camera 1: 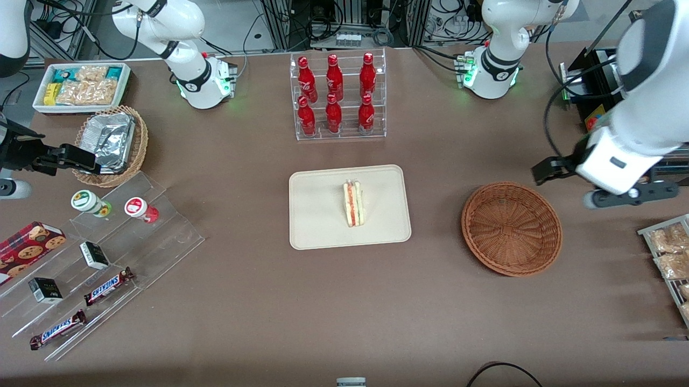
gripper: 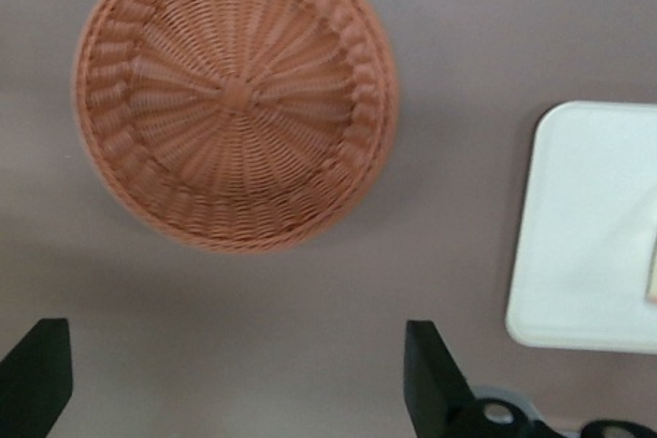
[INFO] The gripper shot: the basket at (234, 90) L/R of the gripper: left
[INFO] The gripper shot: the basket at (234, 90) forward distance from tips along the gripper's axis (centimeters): 40.0
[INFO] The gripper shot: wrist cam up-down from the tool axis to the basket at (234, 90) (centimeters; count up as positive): 4.0
